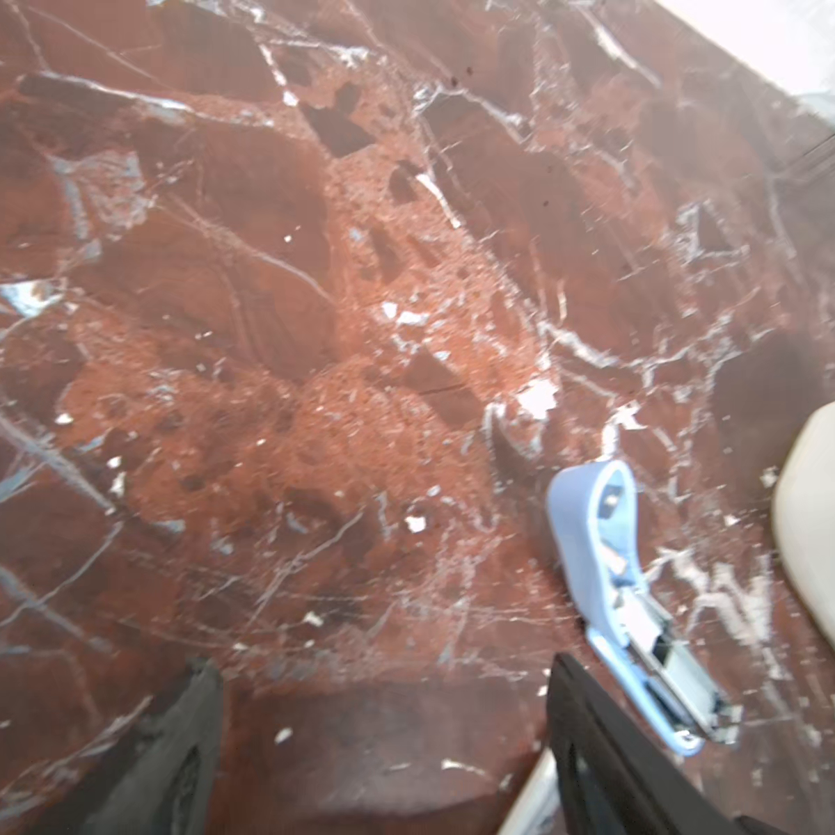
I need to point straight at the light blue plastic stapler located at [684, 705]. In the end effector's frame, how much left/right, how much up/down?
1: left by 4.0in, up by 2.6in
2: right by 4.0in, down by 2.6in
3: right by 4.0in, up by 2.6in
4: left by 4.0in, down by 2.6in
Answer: 2
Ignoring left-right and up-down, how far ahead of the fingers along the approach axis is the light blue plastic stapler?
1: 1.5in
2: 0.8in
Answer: 1
